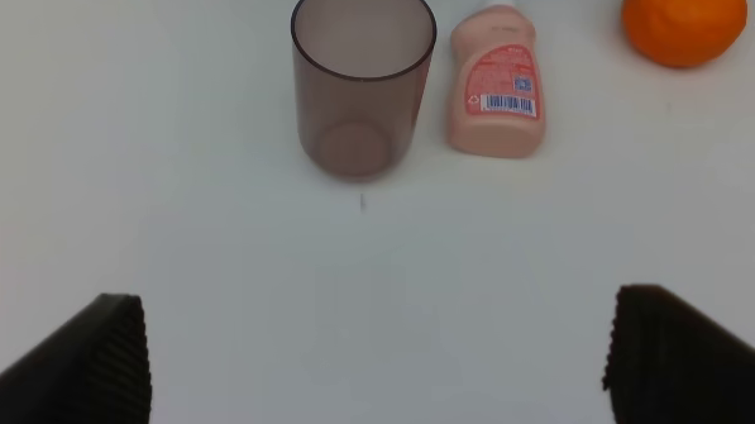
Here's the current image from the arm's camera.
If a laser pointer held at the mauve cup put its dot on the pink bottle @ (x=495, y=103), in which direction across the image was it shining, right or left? Right
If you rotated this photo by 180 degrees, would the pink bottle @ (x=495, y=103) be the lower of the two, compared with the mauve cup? No
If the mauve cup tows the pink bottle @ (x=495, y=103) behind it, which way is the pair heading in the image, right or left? Left
